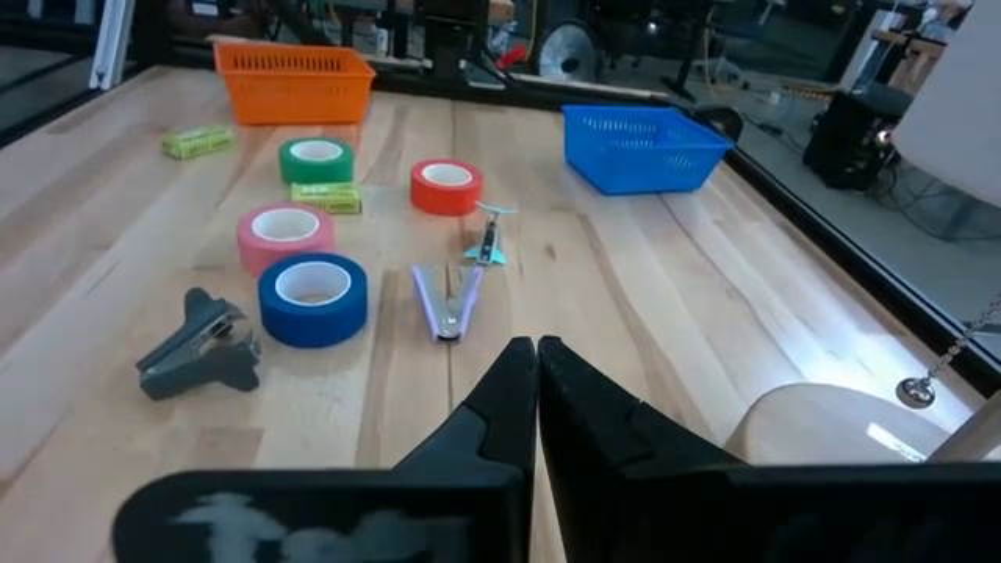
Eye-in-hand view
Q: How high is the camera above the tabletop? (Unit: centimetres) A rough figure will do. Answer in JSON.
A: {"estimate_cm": 21}
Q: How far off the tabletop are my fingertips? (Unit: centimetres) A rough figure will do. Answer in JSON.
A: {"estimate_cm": 13}
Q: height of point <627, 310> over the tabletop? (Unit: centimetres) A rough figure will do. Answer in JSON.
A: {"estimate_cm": 0}
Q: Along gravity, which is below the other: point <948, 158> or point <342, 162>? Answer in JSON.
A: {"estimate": "point <342, 162>"}
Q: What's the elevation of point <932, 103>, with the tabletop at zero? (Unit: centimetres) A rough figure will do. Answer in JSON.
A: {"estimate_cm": 18}
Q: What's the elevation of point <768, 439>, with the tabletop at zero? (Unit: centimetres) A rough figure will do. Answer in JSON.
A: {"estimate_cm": 3}
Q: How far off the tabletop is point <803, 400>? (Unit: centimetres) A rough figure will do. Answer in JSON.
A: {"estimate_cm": 3}
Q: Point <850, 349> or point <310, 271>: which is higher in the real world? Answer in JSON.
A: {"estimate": "point <310, 271>"}
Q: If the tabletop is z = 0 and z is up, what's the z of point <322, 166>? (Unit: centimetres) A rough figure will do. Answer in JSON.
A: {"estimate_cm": 2}
